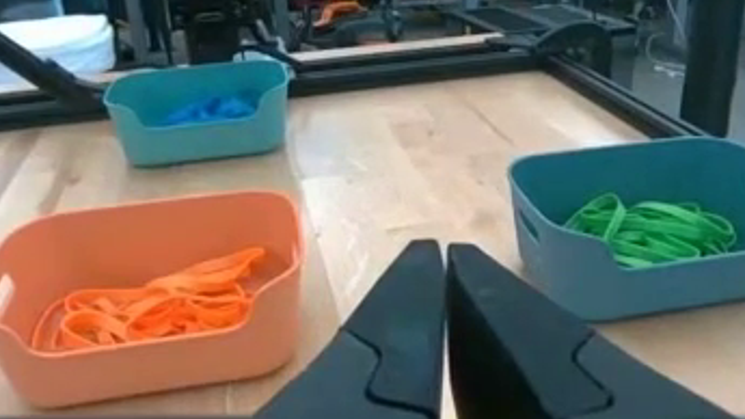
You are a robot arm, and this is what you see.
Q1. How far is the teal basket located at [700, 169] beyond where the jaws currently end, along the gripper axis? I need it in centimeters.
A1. 31.5 centimeters.

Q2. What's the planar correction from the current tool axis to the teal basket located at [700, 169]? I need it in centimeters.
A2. Right by 19.1 centimeters; down by 11.1 centimeters.

